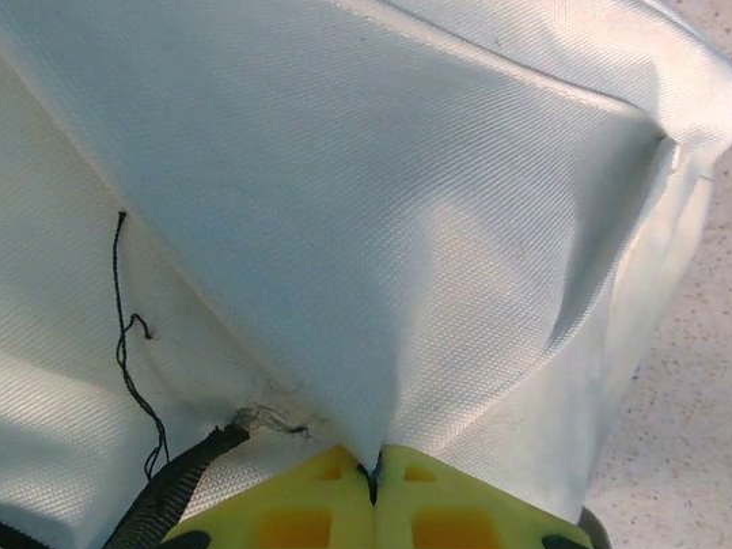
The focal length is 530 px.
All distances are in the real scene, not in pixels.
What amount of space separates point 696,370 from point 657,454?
6.1cm

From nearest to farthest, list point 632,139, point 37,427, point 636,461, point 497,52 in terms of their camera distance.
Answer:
point 37,427 < point 497,52 < point 632,139 < point 636,461

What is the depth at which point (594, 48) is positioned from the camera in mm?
271

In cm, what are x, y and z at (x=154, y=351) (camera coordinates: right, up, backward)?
(-7.6, -2.7, -18.8)

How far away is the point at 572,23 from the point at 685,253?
0.161 meters

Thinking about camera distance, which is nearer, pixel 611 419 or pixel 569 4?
pixel 569 4

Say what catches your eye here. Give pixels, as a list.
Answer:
- loose black thread [122, 333]
- dark strap [151, 511]

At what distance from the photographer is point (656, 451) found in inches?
12.92

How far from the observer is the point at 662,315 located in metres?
0.323

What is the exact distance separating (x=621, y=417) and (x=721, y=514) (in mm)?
130

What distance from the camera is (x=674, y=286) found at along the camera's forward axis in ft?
1.065

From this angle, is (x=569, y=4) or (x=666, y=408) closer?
(x=569, y=4)

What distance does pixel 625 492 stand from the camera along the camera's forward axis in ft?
1.045

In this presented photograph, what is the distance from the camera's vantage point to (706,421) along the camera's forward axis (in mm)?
347

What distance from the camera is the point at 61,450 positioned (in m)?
0.181

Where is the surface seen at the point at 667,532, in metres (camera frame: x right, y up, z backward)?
(0.196, -0.167, -0.336)

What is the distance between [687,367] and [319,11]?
0.306m

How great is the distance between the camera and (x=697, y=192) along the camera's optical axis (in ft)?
1.082
